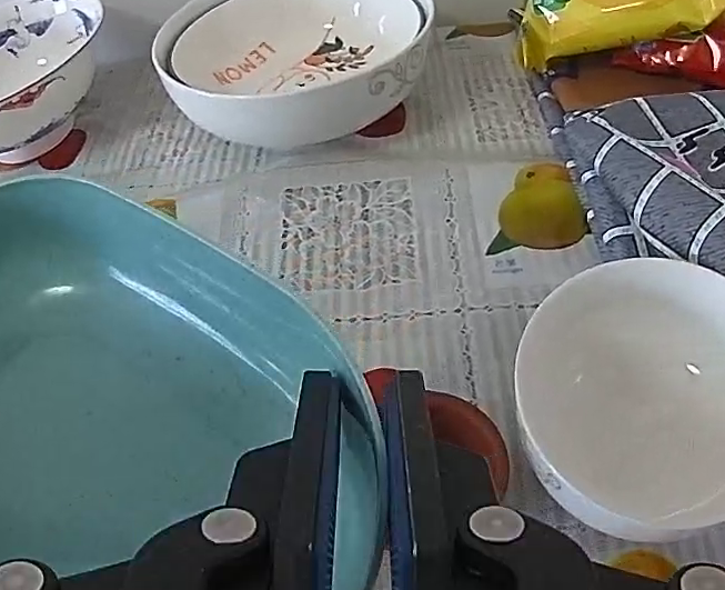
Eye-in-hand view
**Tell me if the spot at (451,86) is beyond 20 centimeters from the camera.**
yes

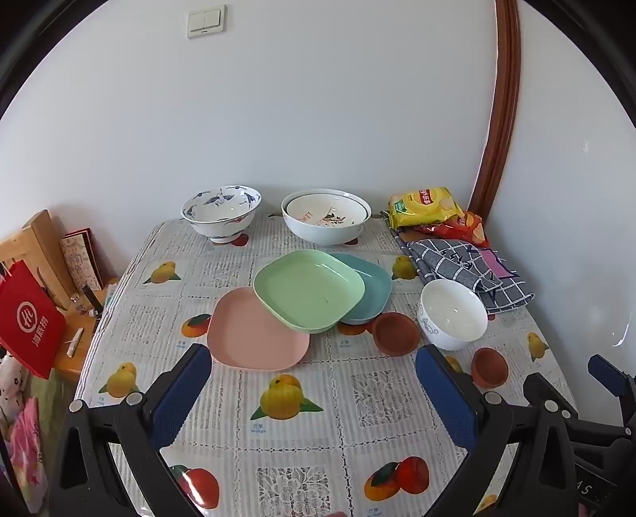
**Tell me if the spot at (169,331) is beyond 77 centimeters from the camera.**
no

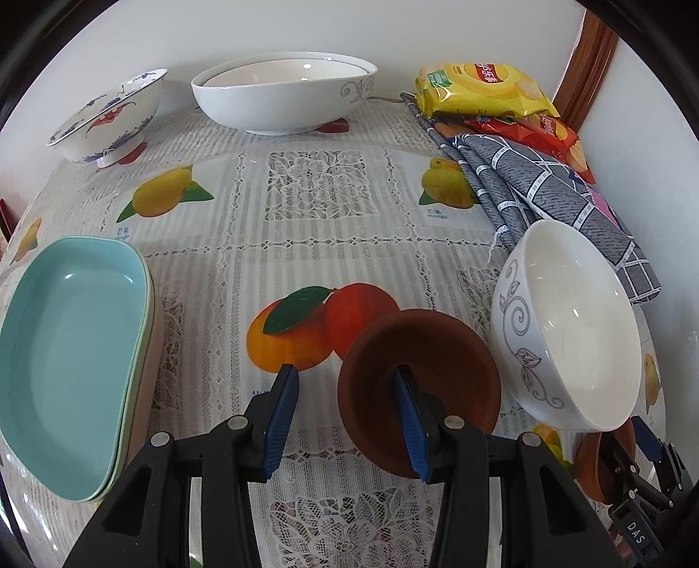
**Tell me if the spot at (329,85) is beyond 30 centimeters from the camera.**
no

